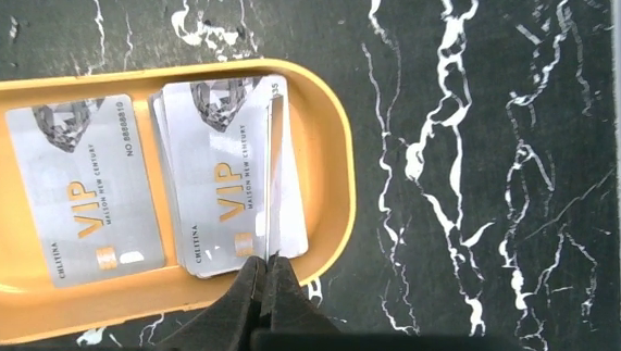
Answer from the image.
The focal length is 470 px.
Q1. Tell me the distance from the viewpoint to pixel [441, 213].
A1. Roughly 27.9 centimetres.

Q2. Find the distance between pixel [310, 139] and the camera.
A2. Roughly 22.7 centimetres.

Q3. Which is the far one, pixel [584, 348] or pixel [25, 47]?
A3. Pixel [584, 348].

